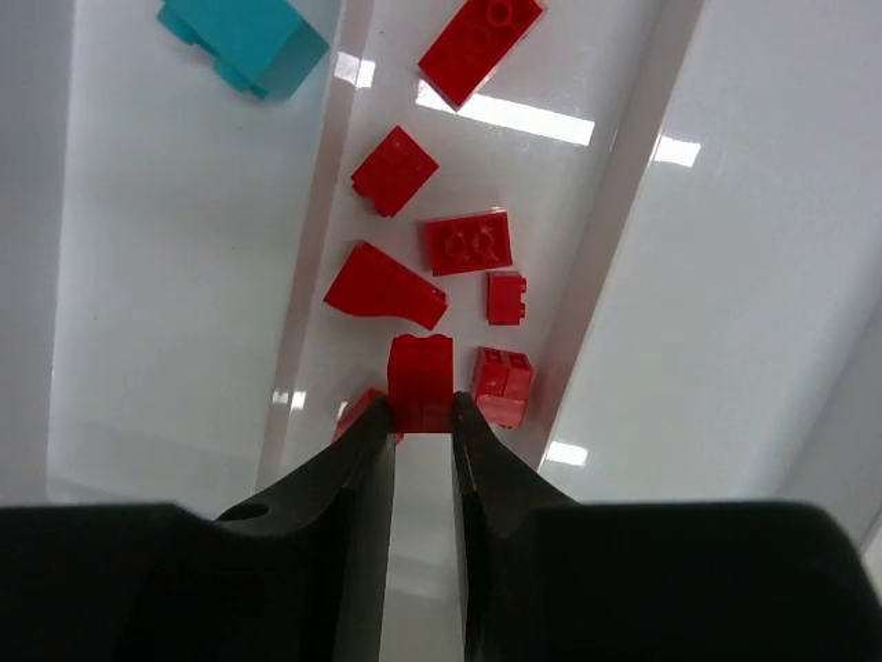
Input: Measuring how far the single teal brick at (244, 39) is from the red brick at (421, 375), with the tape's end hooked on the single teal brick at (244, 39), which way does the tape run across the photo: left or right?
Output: Right
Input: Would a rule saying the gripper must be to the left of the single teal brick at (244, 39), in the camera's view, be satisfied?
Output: No
